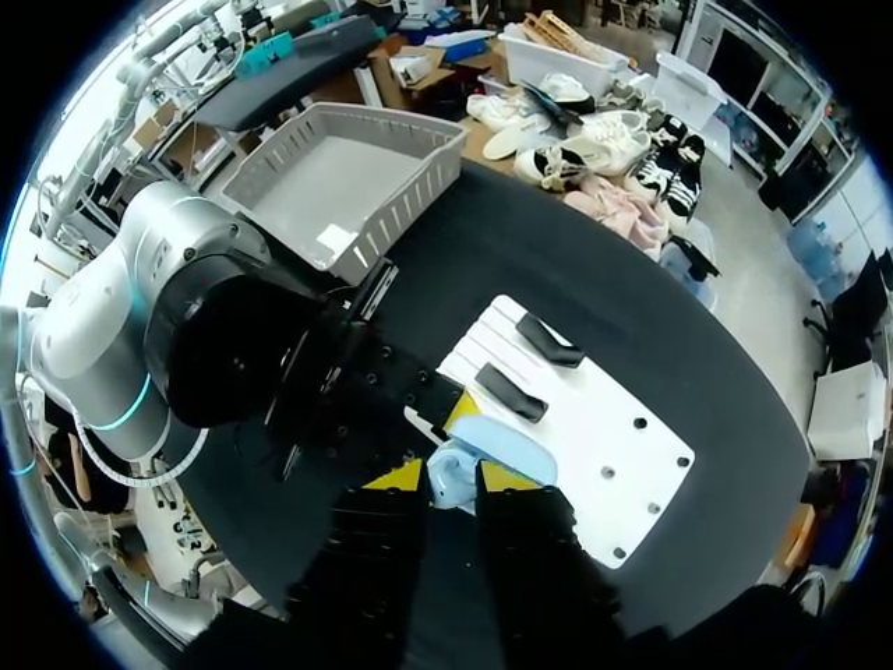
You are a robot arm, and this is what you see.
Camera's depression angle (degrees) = 72
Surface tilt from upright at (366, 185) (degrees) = 90
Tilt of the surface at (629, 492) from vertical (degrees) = 90
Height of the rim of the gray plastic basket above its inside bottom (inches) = 3.1
